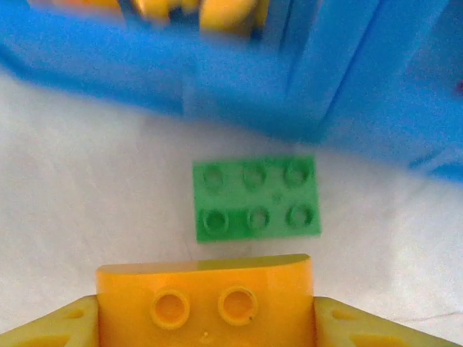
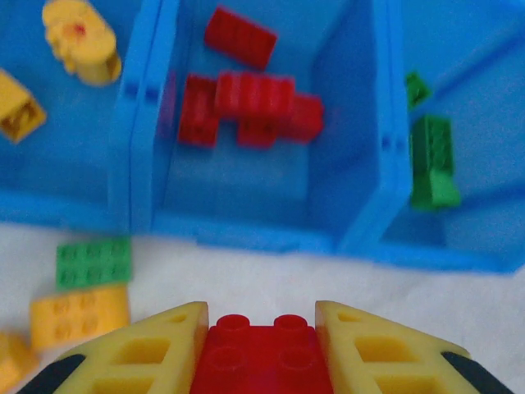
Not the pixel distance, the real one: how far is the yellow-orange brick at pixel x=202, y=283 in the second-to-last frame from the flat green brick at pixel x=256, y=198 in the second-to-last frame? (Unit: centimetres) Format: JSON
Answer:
{"value_cm": 5.7}
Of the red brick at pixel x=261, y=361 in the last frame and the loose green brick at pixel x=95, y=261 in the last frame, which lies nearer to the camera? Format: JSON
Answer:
{"value": "red brick"}
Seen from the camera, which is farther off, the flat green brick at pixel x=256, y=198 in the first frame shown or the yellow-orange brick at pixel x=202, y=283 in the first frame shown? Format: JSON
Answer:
{"value": "flat green brick"}
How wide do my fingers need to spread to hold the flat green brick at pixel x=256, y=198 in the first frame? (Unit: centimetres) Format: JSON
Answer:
{"value_cm": 3.2}
